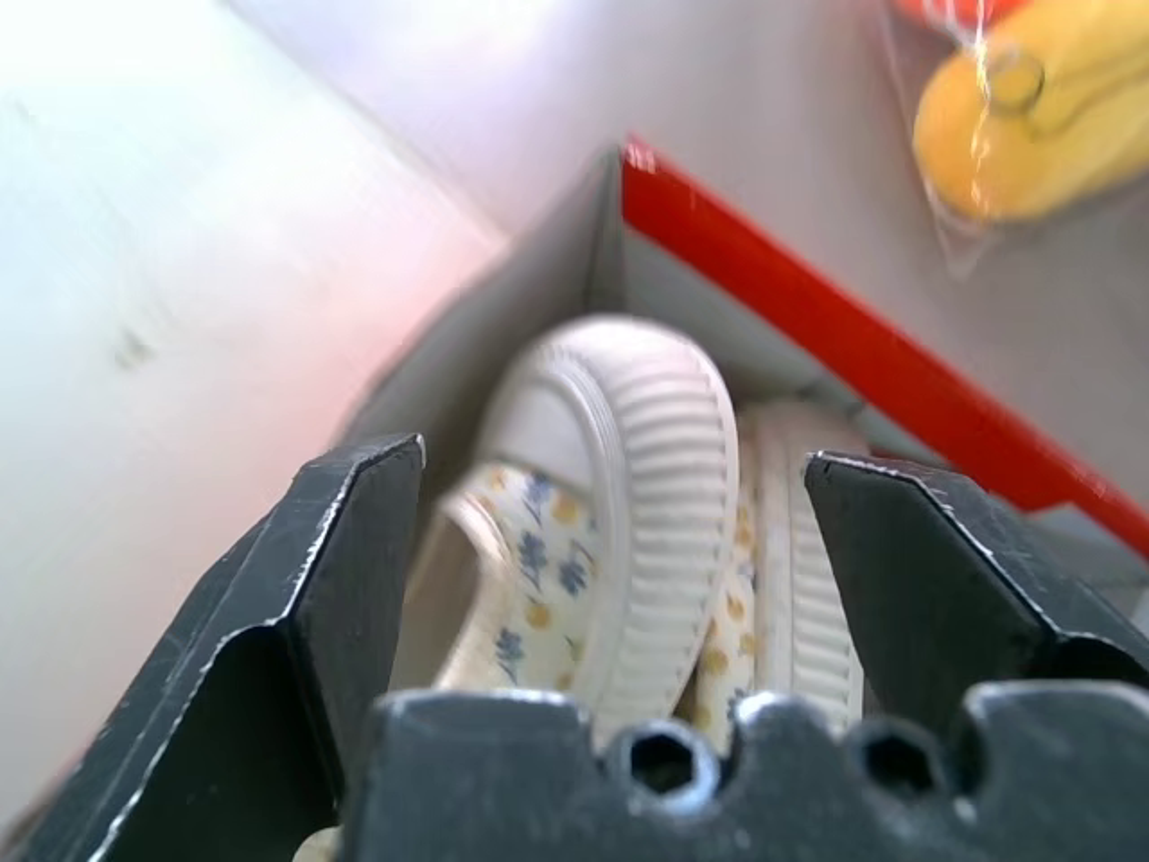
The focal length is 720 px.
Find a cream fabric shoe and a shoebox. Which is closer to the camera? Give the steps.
Cream fabric shoe: pixel (571, 561), depth ≈ 13.8 cm
Shoebox: pixel (640, 243), depth ≈ 16.2 cm
Compare the depths: 13.8 < 16.2
Answer: cream fabric shoe
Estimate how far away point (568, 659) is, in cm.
13.5
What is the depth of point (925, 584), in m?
0.07
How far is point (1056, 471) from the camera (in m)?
0.14
